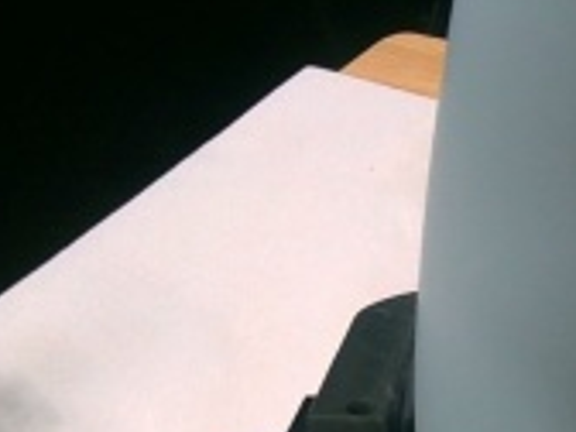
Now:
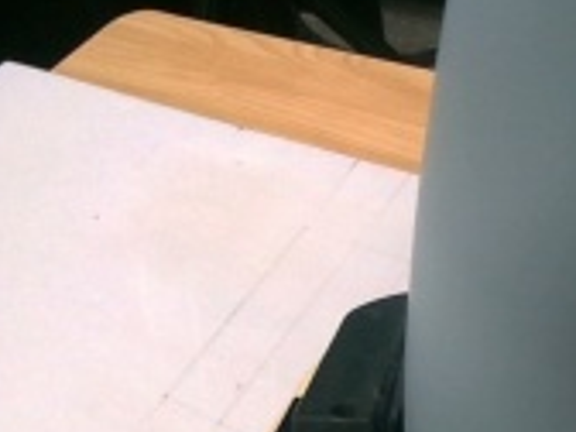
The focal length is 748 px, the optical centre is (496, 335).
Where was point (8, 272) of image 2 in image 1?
[310, 202]
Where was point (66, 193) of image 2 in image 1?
[350, 153]
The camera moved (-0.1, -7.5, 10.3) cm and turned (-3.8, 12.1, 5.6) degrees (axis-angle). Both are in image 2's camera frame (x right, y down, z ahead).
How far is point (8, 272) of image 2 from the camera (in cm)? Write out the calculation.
Match in image 1: (310, 202)
Lens distortion: small
With the camera's turn undone = (310, 202) rotated by (3.8, -12.1, -5.6) degrees = (110, 166)
Parallax in y = 166 − 272 = -106 px
Pixels from centre = 166 − 335 = -169 px
Depth = (focal length × move down − pixels from centre × move ahead) / parallax = (748 × (-7.5) − (-169) × 10.3) / (-106) = (-5610 − (-1740.7)) / (-106) = -3869.3 / (-106) = 36.5 cm
